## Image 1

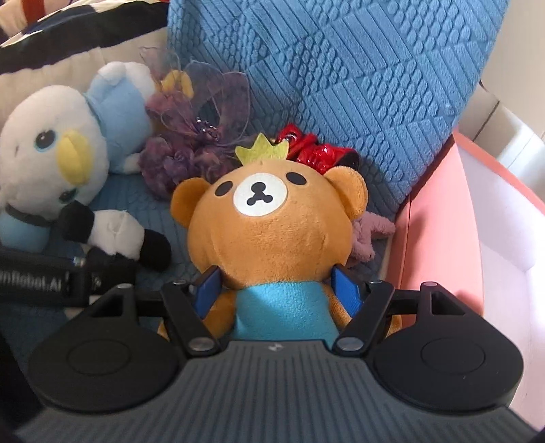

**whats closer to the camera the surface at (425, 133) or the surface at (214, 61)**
The surface at (425, 133)

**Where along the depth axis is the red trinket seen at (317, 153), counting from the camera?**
22.1 cm

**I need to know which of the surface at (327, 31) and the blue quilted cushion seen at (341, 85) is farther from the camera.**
The blue quilted cushion seen at (341, 85)

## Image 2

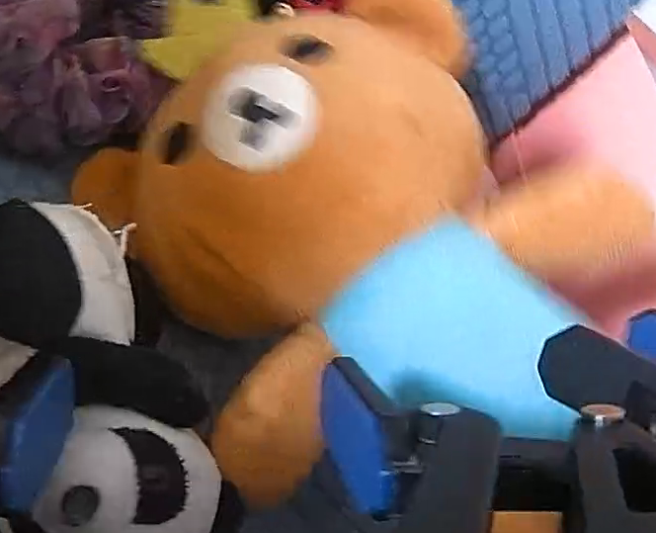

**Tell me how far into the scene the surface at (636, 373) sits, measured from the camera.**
14.9 cm

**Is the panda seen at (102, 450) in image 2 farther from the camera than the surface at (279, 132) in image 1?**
Nope

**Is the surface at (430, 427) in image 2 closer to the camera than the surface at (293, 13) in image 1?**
Yep

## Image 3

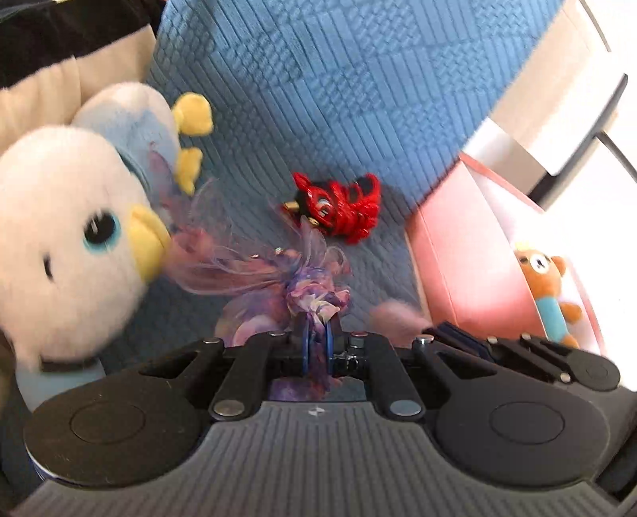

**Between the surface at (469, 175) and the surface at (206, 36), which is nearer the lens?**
The surface at (206, 36)

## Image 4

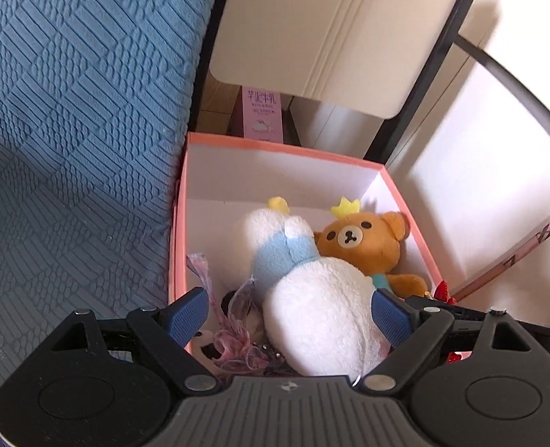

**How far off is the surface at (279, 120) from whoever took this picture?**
105.9 cm

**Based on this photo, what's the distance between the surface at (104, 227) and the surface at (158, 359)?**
36.7 cm

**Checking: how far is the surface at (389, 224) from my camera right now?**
37.2 cm

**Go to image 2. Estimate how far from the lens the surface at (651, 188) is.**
31.7 cm

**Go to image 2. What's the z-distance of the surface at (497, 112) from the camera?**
38.8 cm

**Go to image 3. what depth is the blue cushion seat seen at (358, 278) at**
30.3 cm

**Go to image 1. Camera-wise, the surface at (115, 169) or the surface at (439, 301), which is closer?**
The surface at (439, 301)

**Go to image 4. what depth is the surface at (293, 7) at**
28.8 cm

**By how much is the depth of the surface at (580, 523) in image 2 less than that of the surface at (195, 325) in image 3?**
12.6 cm

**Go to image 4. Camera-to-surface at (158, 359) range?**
6.9 cm

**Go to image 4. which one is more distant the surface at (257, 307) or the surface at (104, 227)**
The surface at (104, 227)

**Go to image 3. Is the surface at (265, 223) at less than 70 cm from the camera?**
Yep

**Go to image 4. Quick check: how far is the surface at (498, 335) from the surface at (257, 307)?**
22.0 cm

